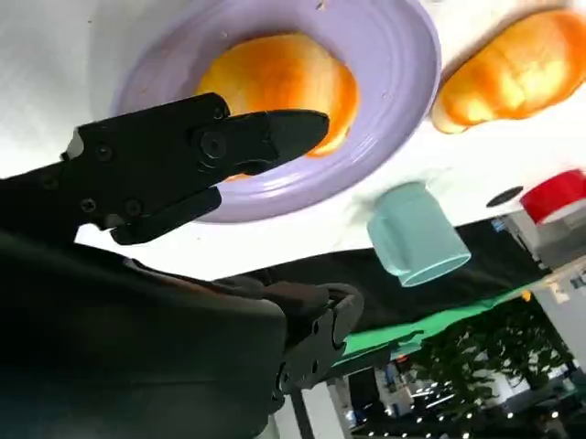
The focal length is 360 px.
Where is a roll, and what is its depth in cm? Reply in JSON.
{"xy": [275, 87], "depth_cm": 16.1}
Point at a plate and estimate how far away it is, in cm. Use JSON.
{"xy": [395, 55], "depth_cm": 20.5}
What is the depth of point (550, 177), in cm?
54.1
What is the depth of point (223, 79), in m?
0.16
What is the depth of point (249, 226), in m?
0.36
